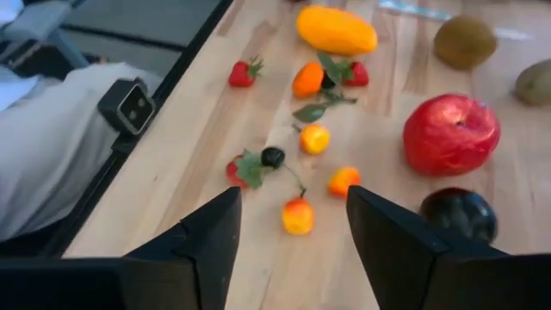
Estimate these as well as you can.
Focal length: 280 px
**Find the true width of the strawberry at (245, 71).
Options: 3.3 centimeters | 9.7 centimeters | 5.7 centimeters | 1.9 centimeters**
3.3 centimeters

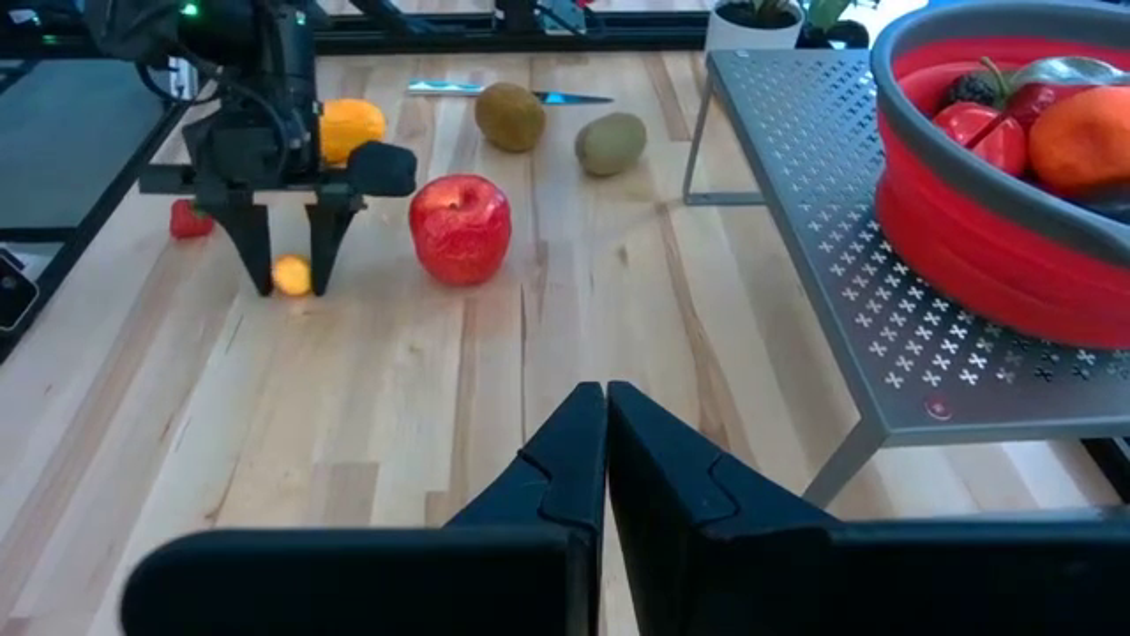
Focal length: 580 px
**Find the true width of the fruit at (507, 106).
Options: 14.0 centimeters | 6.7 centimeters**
6.7 centimeters

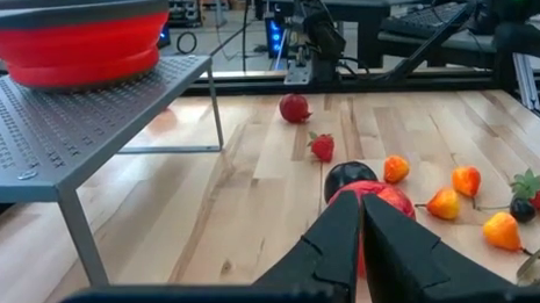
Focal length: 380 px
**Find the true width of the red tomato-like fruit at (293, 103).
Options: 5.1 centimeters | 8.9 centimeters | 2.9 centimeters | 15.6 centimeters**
5.1 centimeters

